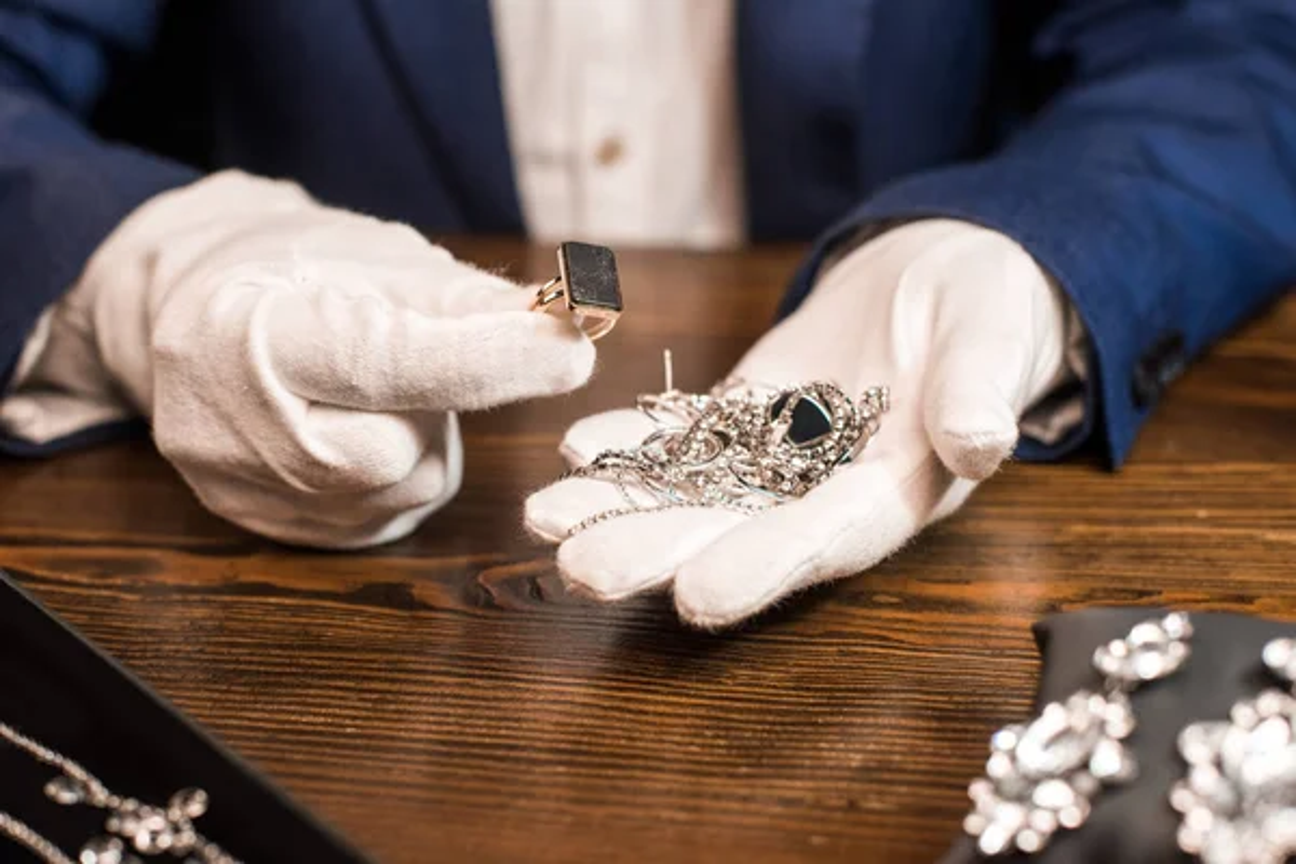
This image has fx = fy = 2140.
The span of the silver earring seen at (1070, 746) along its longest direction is 2.6 inches.
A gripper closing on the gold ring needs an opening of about 0.8 inches.
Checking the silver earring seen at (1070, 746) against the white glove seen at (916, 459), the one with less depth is the silver earring.
